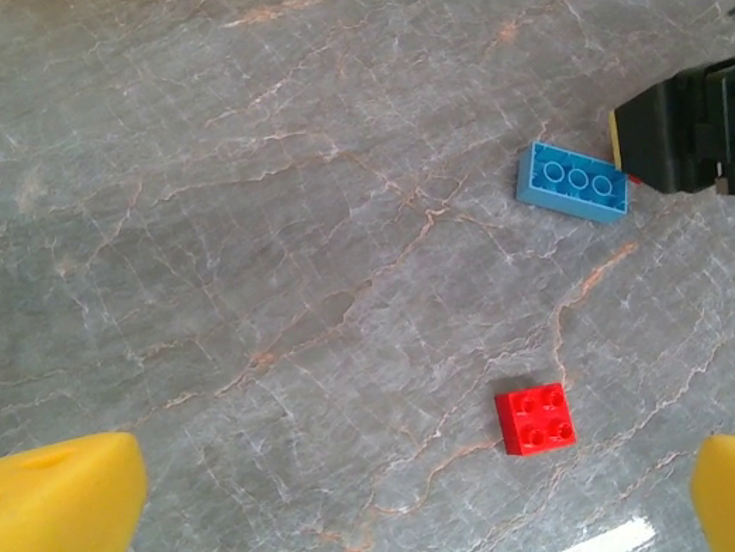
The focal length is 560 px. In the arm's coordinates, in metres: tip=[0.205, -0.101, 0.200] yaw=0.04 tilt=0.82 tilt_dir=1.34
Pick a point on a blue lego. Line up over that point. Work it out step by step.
Blue lego: pixel (559, 179)
Spot straight below the gripper: (312, 449)
Offset right in the image ≈ 0.136 m
Offset up in the image ≈ 0.152 m
Image right, in the arm's axes = (cos(yaw), sin(yaw)) = (cos(0.04), sin(0.04)) = (0.999, 0.040)
Image up, in the arm's axes = (-sin(yaw), cos(yaw)) = (-0.040, 0.999)
Move = offset right * image right + offset up * image up = 0.136 * (0.999, 0.040) + 0.152 * (-0.040, 0.999) = (0.130, 0.157) m
Goal = tip + move = (0.205, -0.101) + (0.130, 0.157) = (0.335, 0.056) m
Distance to move = sqrt(0.130^2 + 0.157^2) = 0.204 m
Lined up to begin with (within 0.02 m)? 0.204 >= 0.02, so no
